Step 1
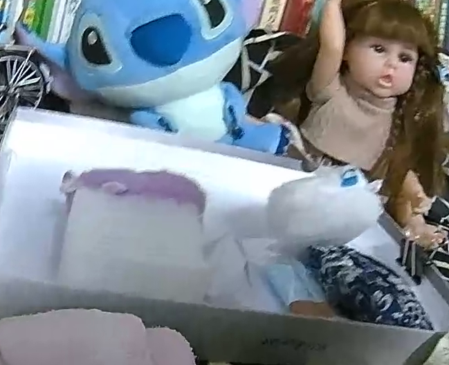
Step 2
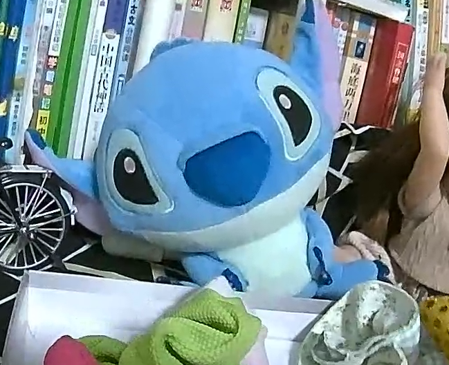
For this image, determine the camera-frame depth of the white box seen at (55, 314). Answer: approx. 10.7 inches
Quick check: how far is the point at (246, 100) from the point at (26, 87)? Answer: approx. 6.5 inches
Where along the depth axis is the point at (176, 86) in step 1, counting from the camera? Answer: approx. 16.5 inches
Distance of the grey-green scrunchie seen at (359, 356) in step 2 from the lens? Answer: approx. 9.8 inches
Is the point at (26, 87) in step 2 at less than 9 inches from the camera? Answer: nope
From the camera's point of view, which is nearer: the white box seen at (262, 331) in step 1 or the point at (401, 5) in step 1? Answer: the white box seen at (262, 331) in step 1
